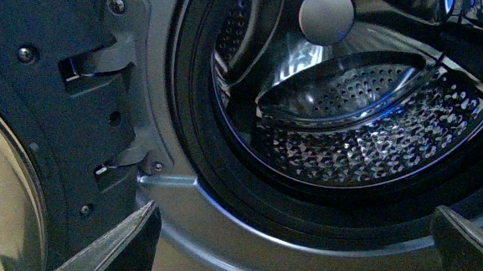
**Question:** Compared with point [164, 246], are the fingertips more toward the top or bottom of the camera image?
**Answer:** top

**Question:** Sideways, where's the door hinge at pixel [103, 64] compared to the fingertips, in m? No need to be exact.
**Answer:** 0.12 m left

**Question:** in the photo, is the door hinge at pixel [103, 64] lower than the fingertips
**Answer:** no

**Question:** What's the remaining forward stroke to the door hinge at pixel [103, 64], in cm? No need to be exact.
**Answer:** 16 cm

